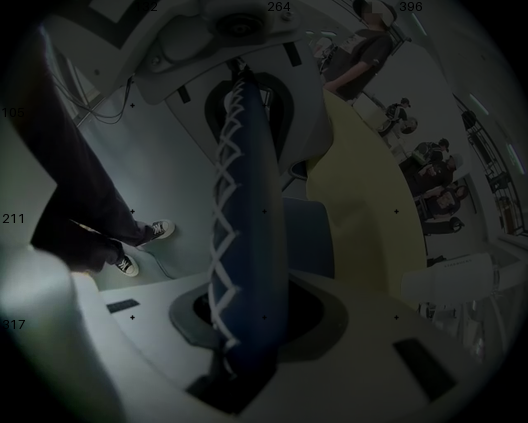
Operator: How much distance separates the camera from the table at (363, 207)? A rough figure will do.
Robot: Roughly 250 millimeters
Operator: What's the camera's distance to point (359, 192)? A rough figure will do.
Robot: Roughly 263 millimeters
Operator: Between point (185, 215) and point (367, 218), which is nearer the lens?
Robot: Point (367, 218)
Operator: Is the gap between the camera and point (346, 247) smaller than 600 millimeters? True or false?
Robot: True
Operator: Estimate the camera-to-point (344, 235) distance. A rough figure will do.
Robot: Roughly 294 millimeters
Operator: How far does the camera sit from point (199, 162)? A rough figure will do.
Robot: Roughly 1015 millimeters
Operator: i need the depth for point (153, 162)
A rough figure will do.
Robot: Roughly 844 millimeters
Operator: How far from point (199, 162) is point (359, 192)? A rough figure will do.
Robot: Roughly 1159 millimeters
